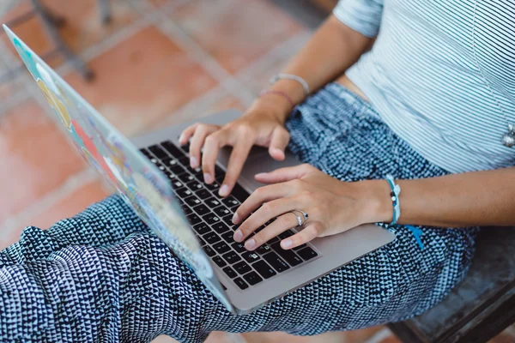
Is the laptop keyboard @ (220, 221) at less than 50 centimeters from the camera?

no

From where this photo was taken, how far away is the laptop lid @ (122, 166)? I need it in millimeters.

751 millimeters

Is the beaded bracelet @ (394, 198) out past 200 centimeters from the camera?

no

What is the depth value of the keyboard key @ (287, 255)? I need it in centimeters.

87.6 centimeters

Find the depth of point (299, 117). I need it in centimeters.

106.9 centimeters

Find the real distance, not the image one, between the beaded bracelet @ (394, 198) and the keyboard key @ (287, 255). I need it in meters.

0.141 meters

